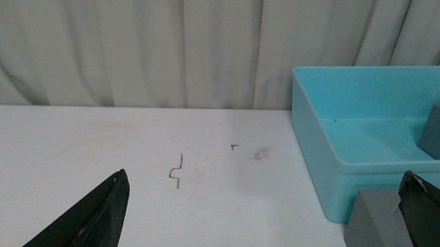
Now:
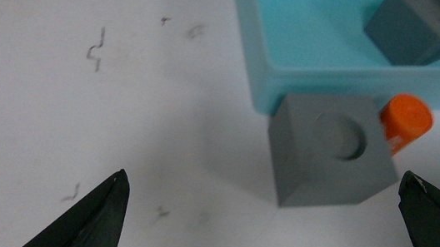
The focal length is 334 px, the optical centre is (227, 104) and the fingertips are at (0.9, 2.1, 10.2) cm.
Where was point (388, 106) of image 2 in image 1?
out of view
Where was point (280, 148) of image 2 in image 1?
[362, 244]
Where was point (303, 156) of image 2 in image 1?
[390, 245]
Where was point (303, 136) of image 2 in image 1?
[385, 225]
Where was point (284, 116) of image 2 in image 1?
[361, 210]
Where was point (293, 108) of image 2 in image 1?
[369, 201]
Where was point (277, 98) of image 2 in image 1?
[349, 200]
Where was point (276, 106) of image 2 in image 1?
[349, 208]
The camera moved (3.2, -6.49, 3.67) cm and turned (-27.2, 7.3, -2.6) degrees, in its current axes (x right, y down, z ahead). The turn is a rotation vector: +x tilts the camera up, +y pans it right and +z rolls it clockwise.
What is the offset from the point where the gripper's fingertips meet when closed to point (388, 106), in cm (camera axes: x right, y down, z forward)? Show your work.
In image 1: out of view, so can't triangulate
Depth by eye ≈ 32.3 cm
Right of the camera ≈ 15.8 cm
Down from the camera ≈ 0.2 cm
Offset = (right, down, depth) - fingertips = (15.8, 0.2, 32.3) - (0.9, 2.1, 10.2) = (14.9, -1.9, 22.1) cm
Would the fingertips close on that exact spot? no
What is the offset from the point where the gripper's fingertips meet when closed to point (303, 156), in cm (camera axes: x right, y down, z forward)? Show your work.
In image 1: (390, 245)
Lens distortion: small
Without the rotation = (390, 245) rotated by (27.2, -7.3, 2.6) degrees = (327, 82)
Parallax in y = 82 - 156 = -74 px
Pixels from centre = 82 - 104 = -22 px
Depth = (focal length · move down - pixels from centre · move ahead) / parallax = (334 · (-6.49) - (-22) · 3.67) / (-74) = (-2167.66 - (-80.74)) / (-74) = -2086.92 / (-74) = 28.2 cm
Right of the camera = (x - centre x) · depth / focal length = (303 - 227) · 28.2 / 334 = 6.4 cm
Down from the camera = (y - centre y) · depth / focal length = (156 - 104) · 28.2 / 334 = 4.4 cm
Offset = (right, down, depth) - fingertips = (6.4, 4.4, 28.2) - (0.9, 2.1, 10.2) = (5.5, 2.3, 18.0) cm
Would the fingertips close on that exact spot? no
